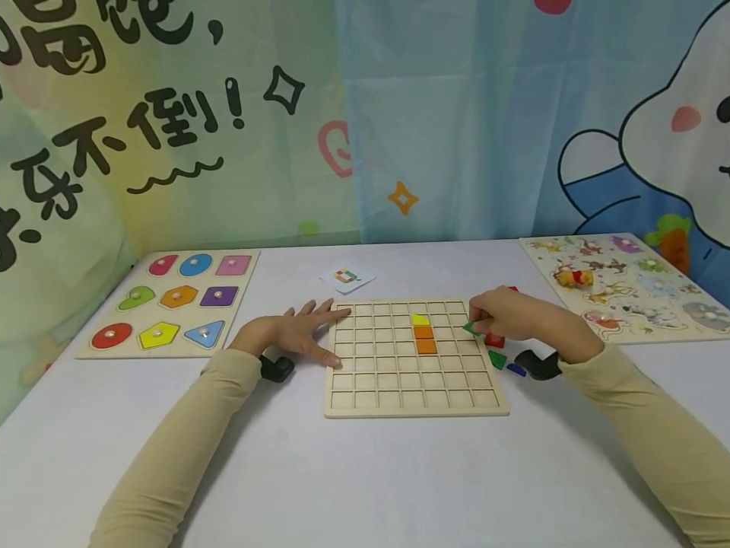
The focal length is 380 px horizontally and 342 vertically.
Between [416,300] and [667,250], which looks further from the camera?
[667,250]

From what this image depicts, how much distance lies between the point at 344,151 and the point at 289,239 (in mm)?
230

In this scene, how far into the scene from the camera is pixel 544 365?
432 millimetres

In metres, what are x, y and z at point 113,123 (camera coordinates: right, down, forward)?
(-0.410, -0.272, 0.592)

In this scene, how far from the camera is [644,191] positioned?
0.69 metres

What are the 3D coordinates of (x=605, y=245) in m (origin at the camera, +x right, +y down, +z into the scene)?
(0.449, -0.059, 0.727)

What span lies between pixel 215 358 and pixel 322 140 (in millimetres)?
465

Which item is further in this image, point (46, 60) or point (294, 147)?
point (294, 147)

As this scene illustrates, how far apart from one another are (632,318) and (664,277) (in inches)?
5.56

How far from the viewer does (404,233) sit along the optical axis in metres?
0.79

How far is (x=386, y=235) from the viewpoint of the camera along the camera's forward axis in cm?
79.4

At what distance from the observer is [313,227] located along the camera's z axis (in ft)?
2.58

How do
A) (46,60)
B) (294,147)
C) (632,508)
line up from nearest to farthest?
(632,508) → (46,60) → (294,147)

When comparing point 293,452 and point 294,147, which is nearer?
point 293,452

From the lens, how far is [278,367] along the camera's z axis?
48.1cm

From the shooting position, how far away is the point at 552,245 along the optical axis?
2.401 feet

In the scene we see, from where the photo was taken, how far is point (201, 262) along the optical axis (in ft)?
2.34

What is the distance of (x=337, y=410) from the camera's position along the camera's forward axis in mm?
461

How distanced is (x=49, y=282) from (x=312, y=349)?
0.38 meters

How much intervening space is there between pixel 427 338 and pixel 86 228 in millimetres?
564

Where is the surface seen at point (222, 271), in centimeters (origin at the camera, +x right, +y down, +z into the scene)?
(-26.7, -0.6, 69.1)

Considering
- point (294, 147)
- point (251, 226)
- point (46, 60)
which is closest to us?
point (46, 60)

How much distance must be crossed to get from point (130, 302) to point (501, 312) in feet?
1.93
